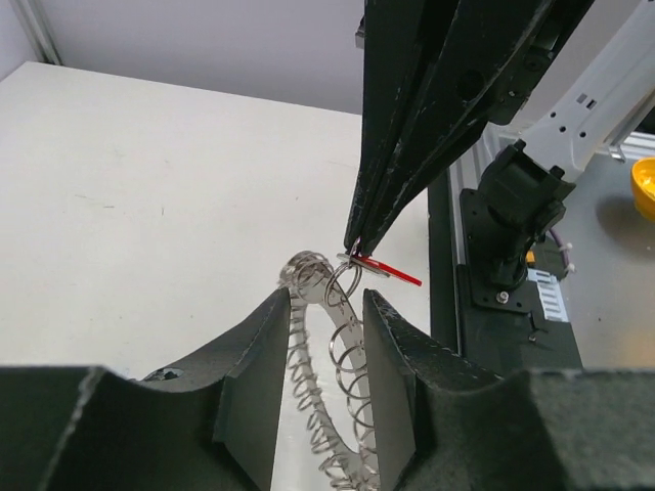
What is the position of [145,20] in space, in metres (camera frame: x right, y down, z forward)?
(-0.311, -0.390, 0.671)

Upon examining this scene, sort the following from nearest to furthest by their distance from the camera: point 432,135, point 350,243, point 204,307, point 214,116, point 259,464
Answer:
point 259,464, point 432,135, point 350,243, point 204,307, point 214,116

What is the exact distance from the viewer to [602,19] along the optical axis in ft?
1.928

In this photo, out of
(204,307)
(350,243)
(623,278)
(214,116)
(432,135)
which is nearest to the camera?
(432,135)

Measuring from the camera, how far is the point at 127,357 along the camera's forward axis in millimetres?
394

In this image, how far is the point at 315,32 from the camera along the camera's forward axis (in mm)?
655

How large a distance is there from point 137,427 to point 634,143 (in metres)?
0.900

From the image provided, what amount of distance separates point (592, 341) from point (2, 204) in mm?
730

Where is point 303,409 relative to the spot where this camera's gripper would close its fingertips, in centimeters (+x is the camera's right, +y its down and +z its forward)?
(-2.3, 13.2, 22.9)

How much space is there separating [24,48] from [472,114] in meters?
0.847

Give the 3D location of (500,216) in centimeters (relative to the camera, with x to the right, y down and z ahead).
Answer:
(19.4, -4.0, 45.3)

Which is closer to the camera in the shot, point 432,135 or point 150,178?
point 432,135

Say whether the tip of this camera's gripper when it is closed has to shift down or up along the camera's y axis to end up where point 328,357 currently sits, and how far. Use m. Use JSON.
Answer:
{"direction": "down", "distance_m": 0.092}

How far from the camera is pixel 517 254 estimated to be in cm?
48.8

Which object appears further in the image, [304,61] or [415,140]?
[304,61]

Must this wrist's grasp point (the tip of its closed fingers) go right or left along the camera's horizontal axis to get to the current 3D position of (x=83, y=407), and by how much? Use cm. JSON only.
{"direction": "left", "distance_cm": 1.9}

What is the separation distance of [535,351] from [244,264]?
34.4 cm

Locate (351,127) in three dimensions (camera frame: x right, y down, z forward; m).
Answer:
(0.036, -0.206, 0.664)

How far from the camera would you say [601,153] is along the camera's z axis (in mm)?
687

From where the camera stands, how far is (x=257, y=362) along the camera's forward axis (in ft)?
0.293

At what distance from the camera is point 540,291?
19.39 inches

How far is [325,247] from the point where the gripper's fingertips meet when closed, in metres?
0.355

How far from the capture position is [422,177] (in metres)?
0.170

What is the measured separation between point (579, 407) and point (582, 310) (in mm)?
538

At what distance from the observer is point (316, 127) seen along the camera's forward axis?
0.655m

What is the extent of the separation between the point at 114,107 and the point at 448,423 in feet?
2.415
